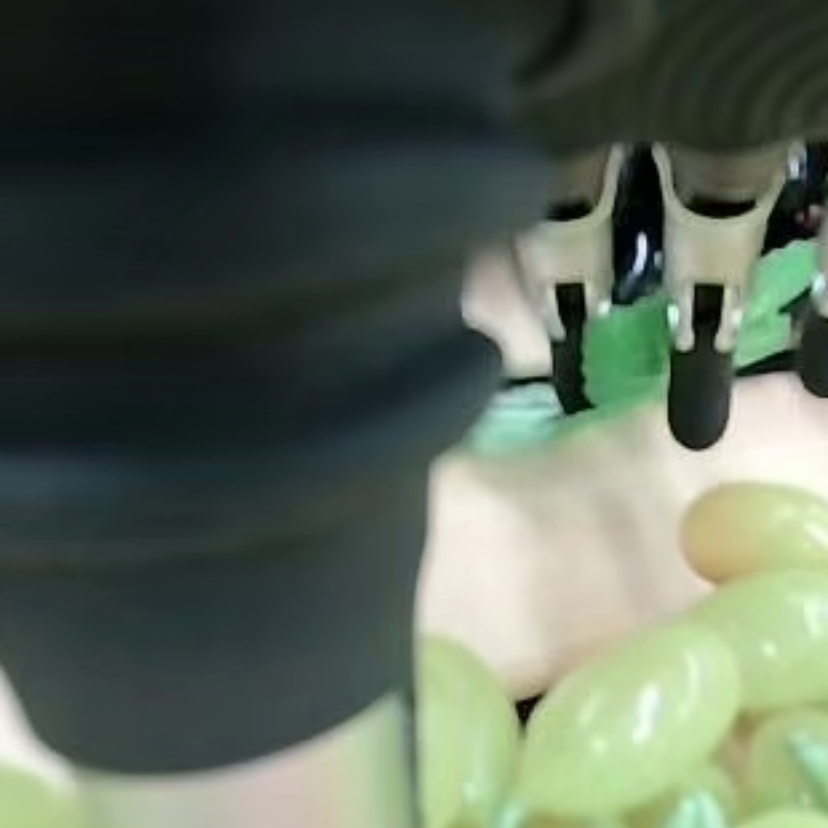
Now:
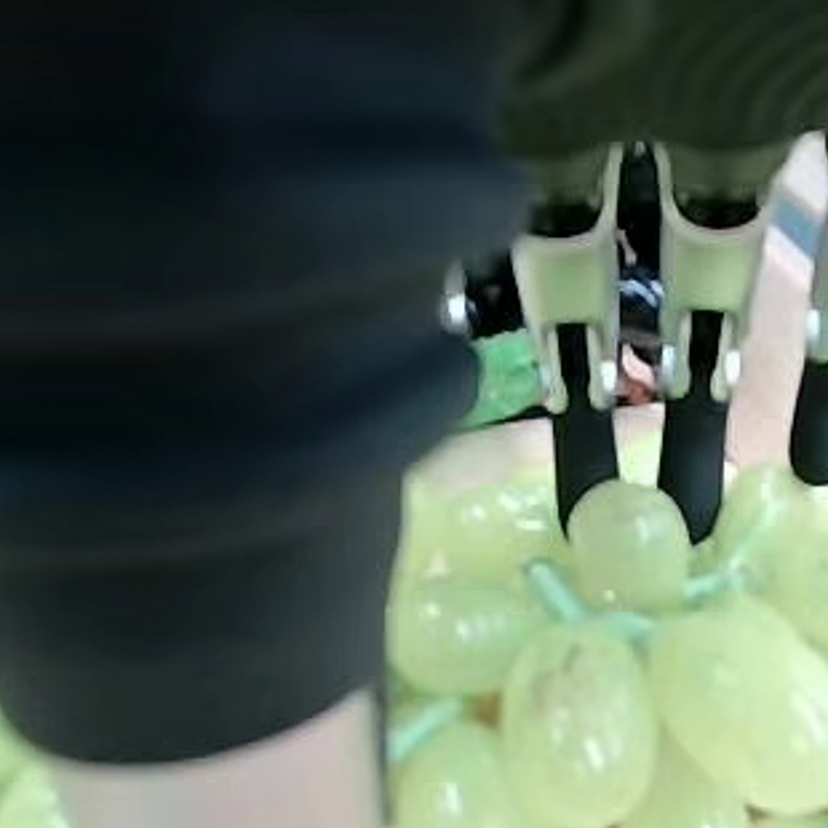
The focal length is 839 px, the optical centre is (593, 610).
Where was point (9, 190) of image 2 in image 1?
on the gripper
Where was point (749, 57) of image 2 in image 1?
on the gripper
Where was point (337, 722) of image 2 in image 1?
on the gripper
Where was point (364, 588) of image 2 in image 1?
on the gripper
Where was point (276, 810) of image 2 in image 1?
on the gripper
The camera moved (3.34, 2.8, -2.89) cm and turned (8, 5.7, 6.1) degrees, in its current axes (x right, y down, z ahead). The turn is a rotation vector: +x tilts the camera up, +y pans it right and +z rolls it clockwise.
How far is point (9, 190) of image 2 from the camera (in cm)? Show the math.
In image 1: it moves with the camera, so can't triangulate
Estimated depth ≈ 3.9 cm
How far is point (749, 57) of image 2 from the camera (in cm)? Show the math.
In image 1: it moves with the camera, so can't triangulate
Estimated depth ≈ 6.5 cm
